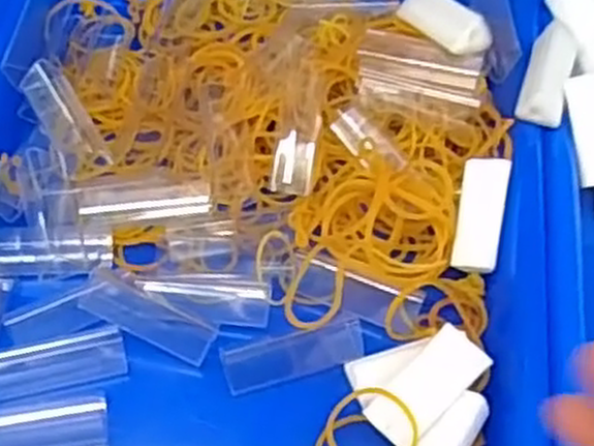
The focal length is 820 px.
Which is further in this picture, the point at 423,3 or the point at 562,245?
the point at 423,3

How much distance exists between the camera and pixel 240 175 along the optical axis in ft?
1.157

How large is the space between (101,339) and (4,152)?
0.098m

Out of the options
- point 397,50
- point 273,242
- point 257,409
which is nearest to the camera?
point 257,409

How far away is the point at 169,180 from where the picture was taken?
0.360 metres

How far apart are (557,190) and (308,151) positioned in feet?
0.335

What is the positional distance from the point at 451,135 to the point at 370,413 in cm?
13.5

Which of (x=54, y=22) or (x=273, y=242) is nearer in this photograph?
(x=273, y=242)

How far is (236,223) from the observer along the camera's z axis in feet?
1.154

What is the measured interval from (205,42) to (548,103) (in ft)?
0.520

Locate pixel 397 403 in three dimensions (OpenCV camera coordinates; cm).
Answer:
(3.6, 6.5, 29.5)

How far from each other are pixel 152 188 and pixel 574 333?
0.181 meters

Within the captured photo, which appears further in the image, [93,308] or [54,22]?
[54,22]

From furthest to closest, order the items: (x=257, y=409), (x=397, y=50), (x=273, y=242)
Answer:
(x=397, y=50) → (x=273, y=242) → (x=257, y=409)

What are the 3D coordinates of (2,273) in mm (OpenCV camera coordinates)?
(-123, 21, 334)

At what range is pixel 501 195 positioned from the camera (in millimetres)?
340

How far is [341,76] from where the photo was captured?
1.253 feet

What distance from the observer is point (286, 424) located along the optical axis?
31.2cm

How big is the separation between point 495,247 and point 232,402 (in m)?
0.121

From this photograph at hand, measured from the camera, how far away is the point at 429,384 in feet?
0.965

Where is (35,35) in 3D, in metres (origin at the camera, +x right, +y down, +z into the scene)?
(-0.126, -0.090, 0.391)

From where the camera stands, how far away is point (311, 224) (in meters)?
0.345

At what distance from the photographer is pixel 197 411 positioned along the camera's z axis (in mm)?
313
